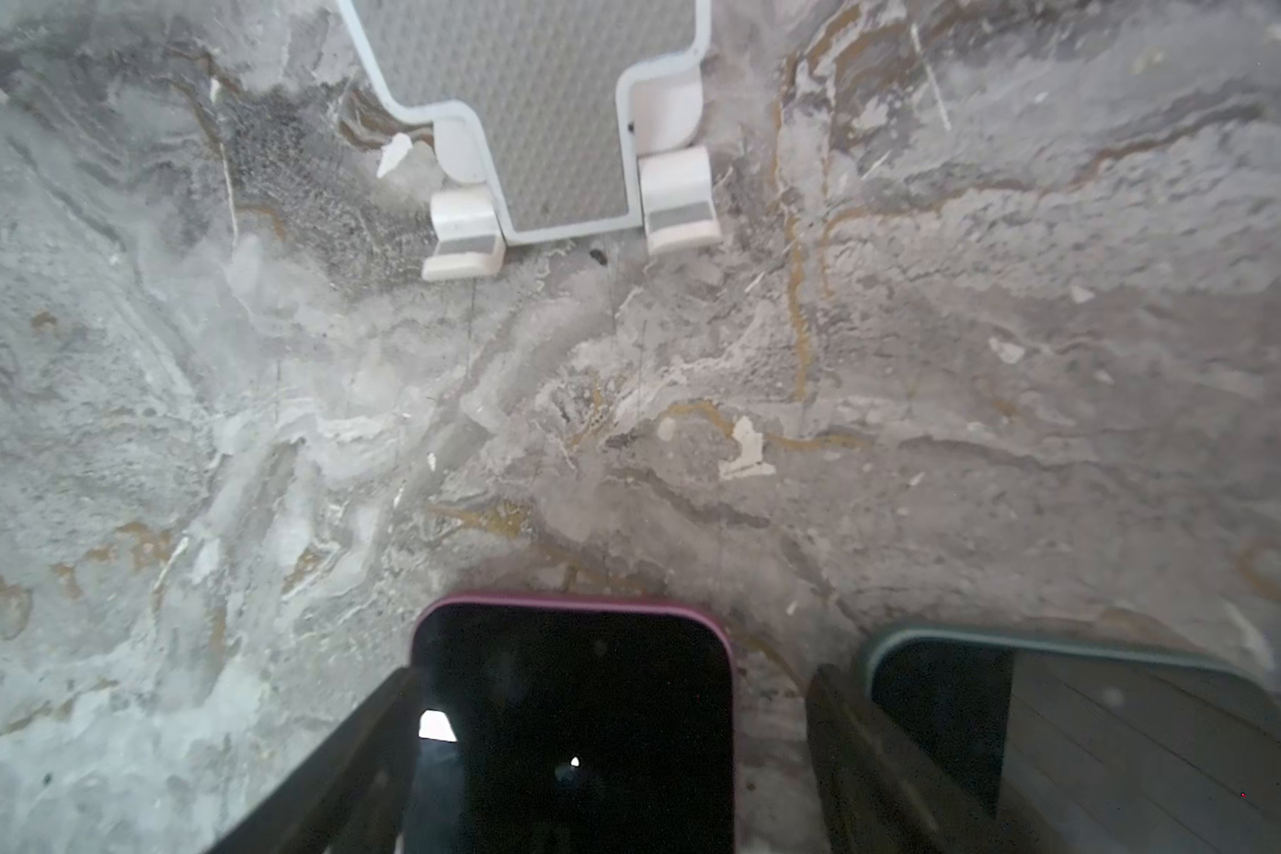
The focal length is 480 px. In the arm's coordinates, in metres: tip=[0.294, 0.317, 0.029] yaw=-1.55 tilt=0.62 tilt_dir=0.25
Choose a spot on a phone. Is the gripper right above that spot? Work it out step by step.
Phone: at (577, 694)
Spot straight below the gripper: (612, 680)
Offset right in the picture ≈ -0.007 m
Offset up in the picture ≈ -0.004 m
Picture right, in the arm's axes = (cos(yaw), sin(yaw)) = (cos(-1.55), sin(-1.55)) = (0.021, -1.000)
Picture up, in the arm's axes = (-sin(yaw), cos(yaw)) = (1.000, 0.021)
Move = offset right × picture right + offset up × picture up = -0.007 × (0.021, -1.000) + (-0.004) × (1.000, 0.021) = (-0.004, 0.007) m
Goal = tip + move = (0.294, 0.317) + (-0.004, 0.007) = (0.290, 0.324) m
Distance to move = √((-0.004)² + 0.007²) = 0.008 m
Lined up (within 0.02 m)? 0.008 < 0.02, so yes
